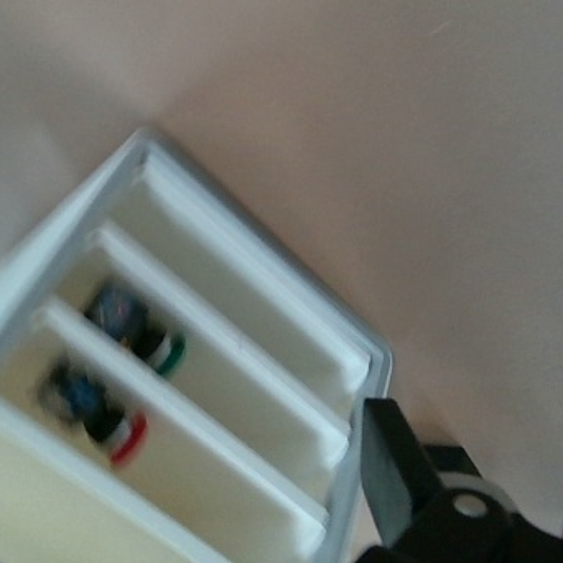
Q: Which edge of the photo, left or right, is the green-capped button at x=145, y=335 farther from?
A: right
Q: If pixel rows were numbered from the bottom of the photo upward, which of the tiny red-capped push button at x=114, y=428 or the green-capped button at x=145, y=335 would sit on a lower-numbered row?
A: the tiny red-capped push button
